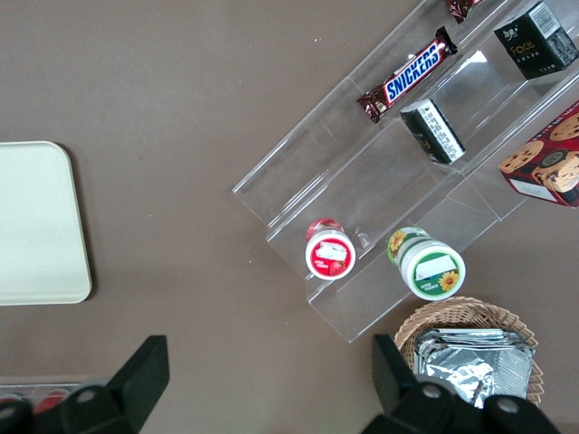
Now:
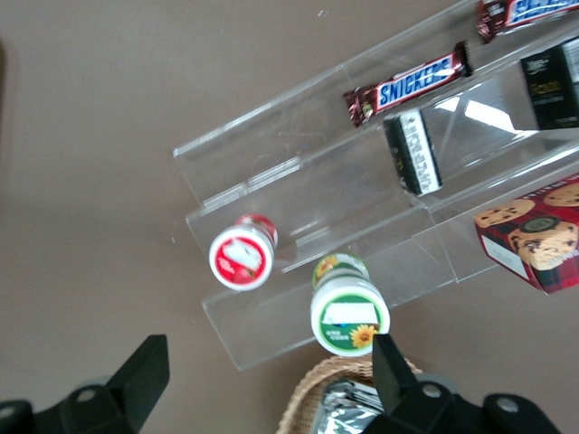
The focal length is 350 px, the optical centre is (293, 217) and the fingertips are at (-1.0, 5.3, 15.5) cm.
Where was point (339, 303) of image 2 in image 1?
[424, 262]
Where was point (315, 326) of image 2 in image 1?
[411, 285]
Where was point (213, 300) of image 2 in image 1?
[315, 294]
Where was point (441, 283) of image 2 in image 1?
[488, 225]
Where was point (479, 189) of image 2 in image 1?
[497, 144]
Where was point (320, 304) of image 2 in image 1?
[410, 267]
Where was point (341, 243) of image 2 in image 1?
[400, 219]
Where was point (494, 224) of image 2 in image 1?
[517, 168]
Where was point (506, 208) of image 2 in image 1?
[522, 152]
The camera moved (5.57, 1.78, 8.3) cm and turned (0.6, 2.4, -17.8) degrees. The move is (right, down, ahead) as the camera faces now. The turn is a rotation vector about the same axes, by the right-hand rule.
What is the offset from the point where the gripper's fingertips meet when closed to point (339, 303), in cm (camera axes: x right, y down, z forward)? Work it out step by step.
In image 1: (424, 262)
Lens distortion: small
With the camera's turn undone = (424, 262) rotated by (-0.6, -2.4, 17.8) degrees = (388, 300)
Disparity in x = 388 − 339 = 49 px
Pixels from centre = 388 − 293 = 95 px
Depth = (focal length × move right − pixels from centre × move ahead) / disparity = (350 × 5.57 − 95 × 8.3) / 49 = (1949.5 − 788.5) / 49 = 1161 / 49 = 23.7 cm
Right of the camera = (x − centre x) × depth / focal length = (339 − 293) × 23.7 / 350 = 3.1 cm
Down from the camera = (y − centre y) × depth / focal length = (303 − 217) × 23.7 / 350 = 5.8 cm
Offset = (right, down, depth) − fingertips = (3.1, 5.8, 23.7) − (-1.0, 5.3, 15.5) = (4.1, 0.5, 8.2) cm
Is that point where the fingertips would close? no
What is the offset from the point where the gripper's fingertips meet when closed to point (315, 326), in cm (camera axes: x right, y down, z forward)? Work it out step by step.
In image 1: (411, 285)
Lens distortion: small
With the camera's turn undone = (411, 285) rotated by (-0.6, -2.4, 17.8) degrees = (369, 318)
Disparity in x = 369 − 315 = 54 px
Pixels from centre = 369 − 293 = 76 px
Depth = (focal length × move right − pixels from centre × move ahead) / disparity = (350 × 5.57 − 76 × 8.3) / 54 = (1949.5 − 630.8) / 54 = 1318.7 / 54 = 24.4 cm
Right of the camera = (x − centre x) × depth / focal length = (315 − 293) × 24.4 / 350 = 1.5 cm
Down from the camera = (y − centre y) × depth / focal length = (326 − 217) × 24.4 / 350 = 7.6 cm
Offset = (right, down, depth) − fingertips = (1.5, 7.6, 24.4) − (-1.0, 5.3, 15.5) = (2.5, 2.3, 8.9) cm
Is that point where the fingertips would close? no
